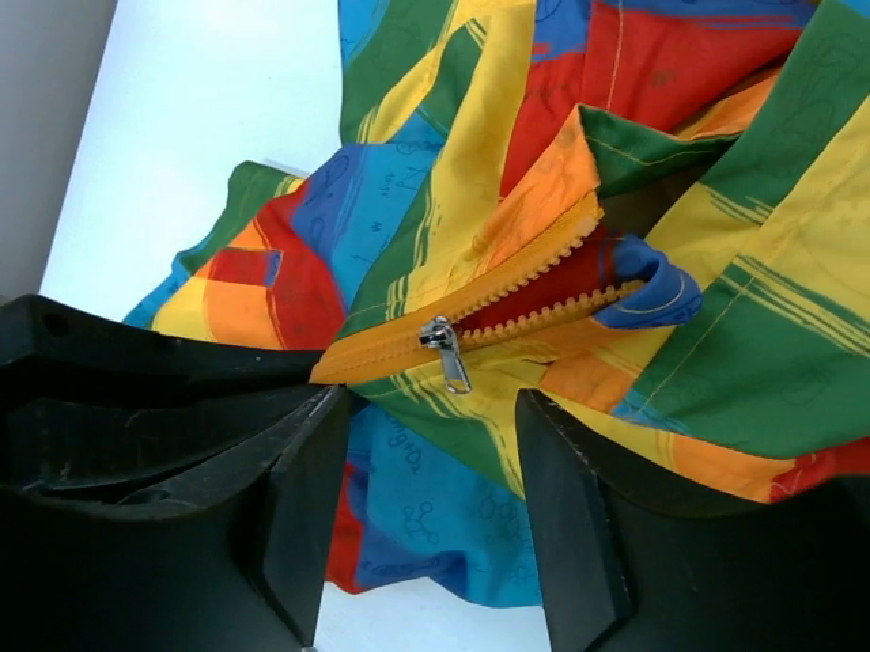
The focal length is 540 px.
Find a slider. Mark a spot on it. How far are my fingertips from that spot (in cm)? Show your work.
Where the fingertips would meet: at (430, 399), depth ≈ 14.9 cm
Slider: at (445, 344), depth ≈ 15.5 cm
Forward = object depth - fingertip depth = 15.5 - 14.9 = 0.6 cm
Right of the fingertips ≈ 0.4 cm
Down from the fingertips ≈ -1.5 cm
Distance = √(forward² + right² + down²) = √(0.6² + 0.4² + (-1.5)²) = 1.7 cm
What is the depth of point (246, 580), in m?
0.072
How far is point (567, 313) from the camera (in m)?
0.148
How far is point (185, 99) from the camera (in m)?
0.460
